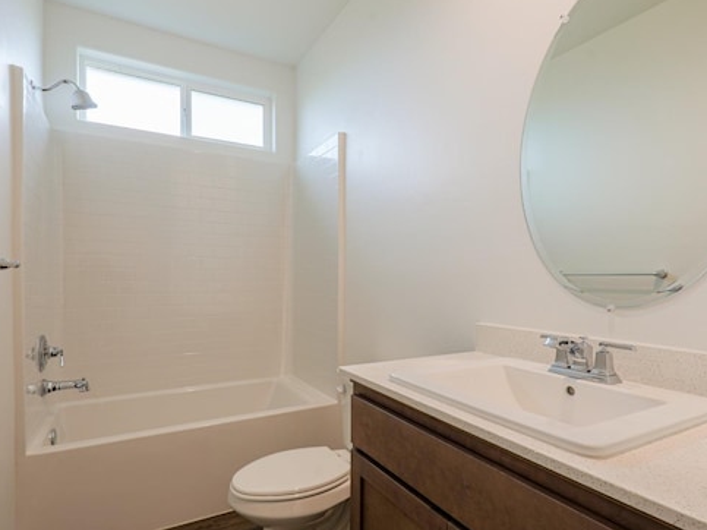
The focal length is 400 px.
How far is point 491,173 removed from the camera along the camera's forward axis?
4.62 ft

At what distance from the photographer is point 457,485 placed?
30.7 inches

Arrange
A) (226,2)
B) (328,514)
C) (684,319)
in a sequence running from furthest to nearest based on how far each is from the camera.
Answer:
(226,2)
(328,514)
(684,319)

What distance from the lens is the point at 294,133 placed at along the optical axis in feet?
10.3

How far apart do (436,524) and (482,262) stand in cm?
87

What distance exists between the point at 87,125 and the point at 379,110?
1.86 m

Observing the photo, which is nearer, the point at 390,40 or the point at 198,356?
the point at 390,40

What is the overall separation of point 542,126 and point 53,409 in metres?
2.75

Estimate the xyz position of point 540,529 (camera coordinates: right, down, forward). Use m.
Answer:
(0.30, 0.42, 0.62)

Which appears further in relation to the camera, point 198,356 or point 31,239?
point 198,356

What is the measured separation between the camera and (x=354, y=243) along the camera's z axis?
7.37ft

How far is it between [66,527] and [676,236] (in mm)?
2448

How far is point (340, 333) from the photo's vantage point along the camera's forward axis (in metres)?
2.31

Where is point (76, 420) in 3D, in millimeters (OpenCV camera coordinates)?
(-1623, 917, 2283)

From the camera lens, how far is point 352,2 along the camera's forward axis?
2.35 meters

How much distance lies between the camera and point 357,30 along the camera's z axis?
7.50 ft

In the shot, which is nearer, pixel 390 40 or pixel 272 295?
pixel 390 40

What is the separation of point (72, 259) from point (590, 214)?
272 centimetres

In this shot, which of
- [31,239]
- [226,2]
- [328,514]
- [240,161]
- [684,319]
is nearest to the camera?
[684,319]

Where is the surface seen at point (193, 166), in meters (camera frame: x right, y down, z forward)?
(-1.11, -0.68, 2.78)

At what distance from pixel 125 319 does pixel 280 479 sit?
5.54ft

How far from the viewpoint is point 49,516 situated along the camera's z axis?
5.41 ft

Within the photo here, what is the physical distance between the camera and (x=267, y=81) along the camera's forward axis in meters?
3.06
